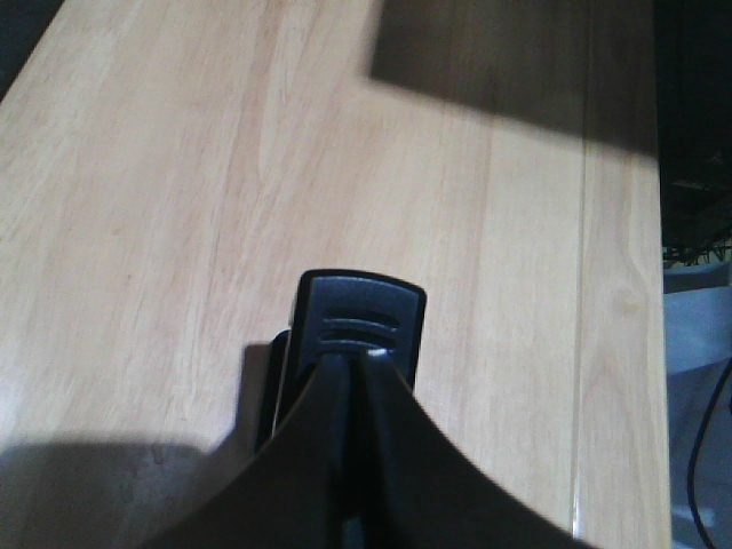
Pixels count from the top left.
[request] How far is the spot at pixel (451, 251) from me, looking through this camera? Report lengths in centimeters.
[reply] 23.8 centimeters.
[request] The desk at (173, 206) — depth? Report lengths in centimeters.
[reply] 22.6 centimeters.
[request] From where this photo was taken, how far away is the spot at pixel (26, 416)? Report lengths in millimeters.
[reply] 192 millimeters.
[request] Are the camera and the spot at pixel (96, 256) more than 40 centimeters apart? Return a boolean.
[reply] False
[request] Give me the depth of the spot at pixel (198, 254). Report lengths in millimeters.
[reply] 220 millimeters.
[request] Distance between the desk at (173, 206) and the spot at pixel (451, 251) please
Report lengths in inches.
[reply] 4.5 inches.
